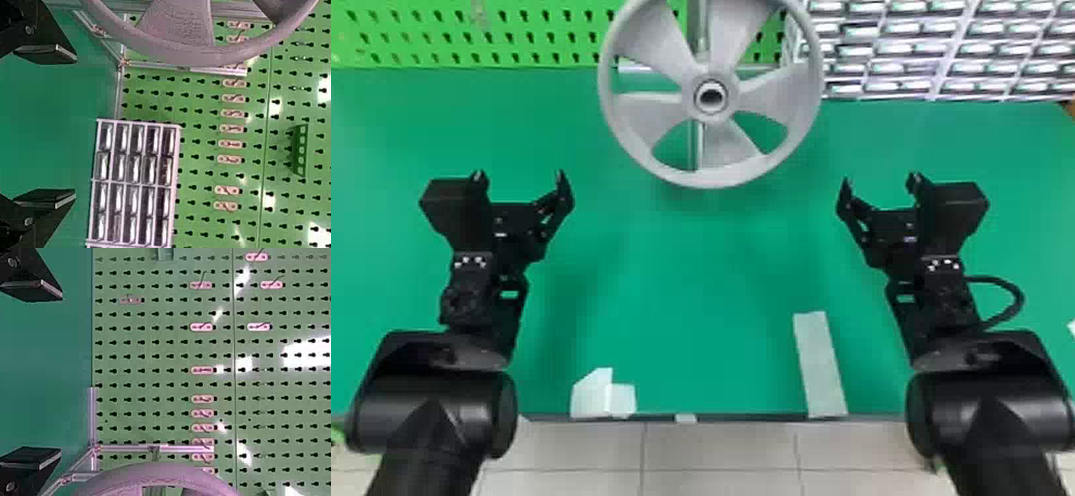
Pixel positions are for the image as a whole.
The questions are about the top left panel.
Need to know the nearer one: pixel (80, 107) or the green holder at (300, 151).
A) the green holder at (300, 151)
B) pixel (80, 107)
B) pixel (80, 107)
depth of pixel (250, 30)
A) 0.766 meters
B) 0.476 meters
A) 0.766 meters
Find which of pixel (164, 197) and pixel (240, 174) lies farther from the camera.
A) pixel (240, 174)
B) pixel (164, 197)
A) pixel (240, 174)
Estimate depth: pixel (250, 88).
A) 0.756 meters
B) 0.348 meters
A) 0.756 meters
From where the camera stands, is pixel (53, 121) or pixel (109, 235) closer?
A) pixel (53, 121)
B) pixel (109, 235)
A) pixel (53, 121)
I need the actual distance from pixel (53, 121) to the green holder at (300, 151), not the on-screen one.
A) 0.671 meters
B) 3.246 meters
C) 1.476 meters
D) 7.139 meters
A) 0.671 meters
How far are pixel (164, 197) and pixel (109, 235) from each other?
A) 0.299 meters
B) 0.181 meters
B) 0.181 meters
Quick check: how far is pixel (250, 30) from pixel (80, 107)?
A) 0.147 meters
B) 0.233 meters
C) 0.590 meters
D) 0.371 meters
C) 0.590 meters
